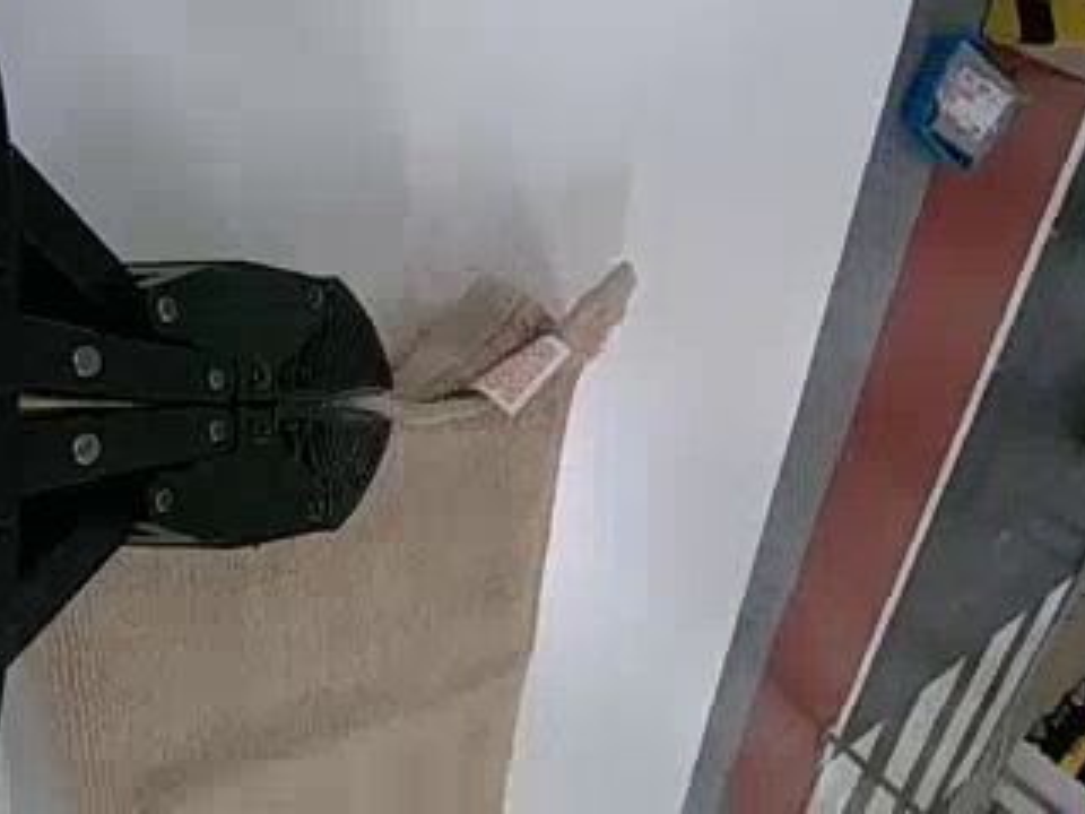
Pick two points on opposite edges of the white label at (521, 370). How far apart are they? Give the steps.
Actual span: about 3.4 cm
Opposite edges: (493, 399), (556, 337)
Span in pixels = sqrt((556 - 493)^2 + (399 - 337)^2) = 88 px
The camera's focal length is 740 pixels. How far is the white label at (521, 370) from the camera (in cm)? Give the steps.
Depth = focal length * actual span / span in pixels = 740 * 3.4 / 88 = 28.6 cm
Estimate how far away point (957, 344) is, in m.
2.520
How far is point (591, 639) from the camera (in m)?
0.393
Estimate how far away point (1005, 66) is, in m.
2.029
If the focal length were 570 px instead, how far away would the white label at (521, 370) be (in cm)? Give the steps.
Depth = focal length * actual span / span in pixels = 570 * 3.4 / 88 = 22.0 cm
